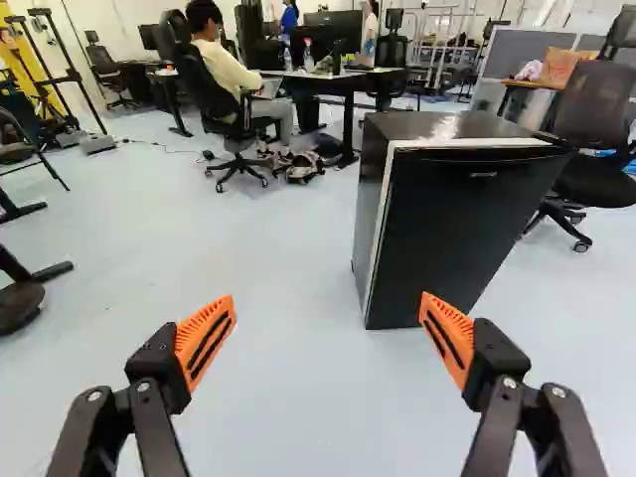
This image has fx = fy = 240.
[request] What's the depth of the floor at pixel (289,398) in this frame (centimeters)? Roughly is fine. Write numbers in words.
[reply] Eighty-six centimetres.
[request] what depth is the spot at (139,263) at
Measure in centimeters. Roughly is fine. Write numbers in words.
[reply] One hundred forty centimetres.
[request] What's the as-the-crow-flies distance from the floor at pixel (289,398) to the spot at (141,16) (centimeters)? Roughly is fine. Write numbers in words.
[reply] Seven hundred twenty-four centimetres.
